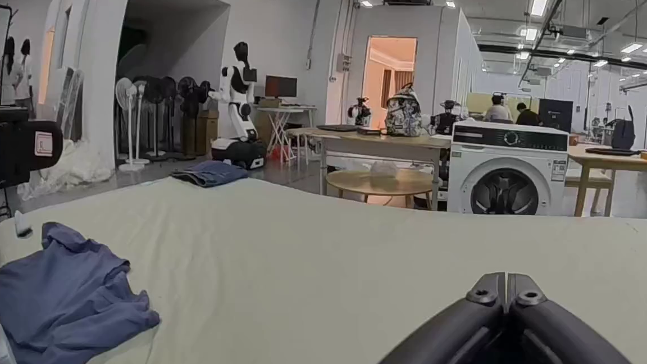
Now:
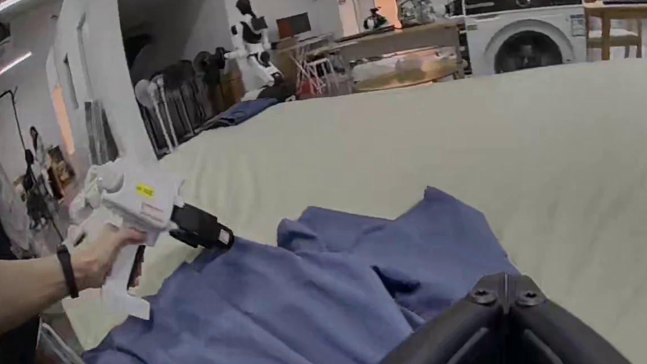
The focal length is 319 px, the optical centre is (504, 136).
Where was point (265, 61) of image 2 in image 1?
[245, 114]
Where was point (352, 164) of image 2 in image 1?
[327, 294]
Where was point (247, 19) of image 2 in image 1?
[240, 66]
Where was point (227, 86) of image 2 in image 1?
[202, 122]
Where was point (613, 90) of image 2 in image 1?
[591, 256]
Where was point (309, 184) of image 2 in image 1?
[280, 304]
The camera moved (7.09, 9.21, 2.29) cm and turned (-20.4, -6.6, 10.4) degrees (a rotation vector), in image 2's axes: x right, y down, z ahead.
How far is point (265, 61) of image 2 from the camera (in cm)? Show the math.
Match in image 1: (245, 114)
Lens distortion: too large to triangulate
Depth by eye ≈ 327.0 cm
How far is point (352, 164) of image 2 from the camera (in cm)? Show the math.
Match in image 1: (327, 294)
Lens distortion: too large to triangulate
Depth by eye ≈ 57.5 cm
